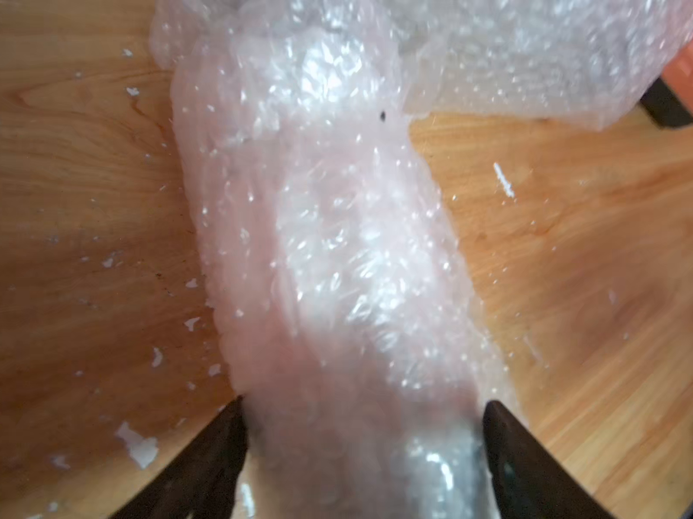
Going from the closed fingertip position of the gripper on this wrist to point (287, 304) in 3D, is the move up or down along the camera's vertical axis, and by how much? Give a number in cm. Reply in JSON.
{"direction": "up", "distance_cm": 3.7}

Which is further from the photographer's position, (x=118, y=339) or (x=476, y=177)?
(x=476, y=177)

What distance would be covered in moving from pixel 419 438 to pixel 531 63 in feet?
0.528

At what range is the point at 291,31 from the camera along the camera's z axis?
0.086 m

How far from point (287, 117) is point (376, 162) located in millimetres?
28

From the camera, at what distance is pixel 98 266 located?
0.131 meters

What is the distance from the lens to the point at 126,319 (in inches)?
5.19

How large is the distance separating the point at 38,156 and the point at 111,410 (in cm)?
10.2

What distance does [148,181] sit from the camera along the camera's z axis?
0.458ft

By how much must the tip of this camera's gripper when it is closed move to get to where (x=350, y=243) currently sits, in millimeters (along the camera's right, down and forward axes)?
(-6, -52, -15)

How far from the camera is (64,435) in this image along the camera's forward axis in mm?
123

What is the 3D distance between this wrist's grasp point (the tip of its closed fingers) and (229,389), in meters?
0.075

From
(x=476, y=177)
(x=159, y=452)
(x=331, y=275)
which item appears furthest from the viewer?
(x=476, y=177)

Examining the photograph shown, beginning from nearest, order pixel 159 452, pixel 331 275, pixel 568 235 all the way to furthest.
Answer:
pixel 331 275 → pixel 159 452 → pixel 568 235

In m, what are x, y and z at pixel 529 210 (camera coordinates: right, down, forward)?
(0.140, -0.035, 0.210)

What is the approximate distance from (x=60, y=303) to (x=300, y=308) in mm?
113

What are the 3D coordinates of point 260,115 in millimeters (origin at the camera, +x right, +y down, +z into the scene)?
(-24, -39, 84)

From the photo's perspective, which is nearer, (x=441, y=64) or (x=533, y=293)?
(x=441, y=64)

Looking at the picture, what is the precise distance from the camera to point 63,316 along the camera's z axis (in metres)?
0.126

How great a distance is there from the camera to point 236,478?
0.088m

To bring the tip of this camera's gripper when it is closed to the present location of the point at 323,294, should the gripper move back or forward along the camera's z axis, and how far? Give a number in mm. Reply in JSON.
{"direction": "back", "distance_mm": 17}

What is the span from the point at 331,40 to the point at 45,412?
0.539ft

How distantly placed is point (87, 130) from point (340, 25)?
0.396 feet

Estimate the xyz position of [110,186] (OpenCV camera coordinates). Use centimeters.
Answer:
(-10.3, -3.0, 13.5)

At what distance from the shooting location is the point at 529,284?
0.664ft

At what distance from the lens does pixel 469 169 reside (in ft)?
0.647
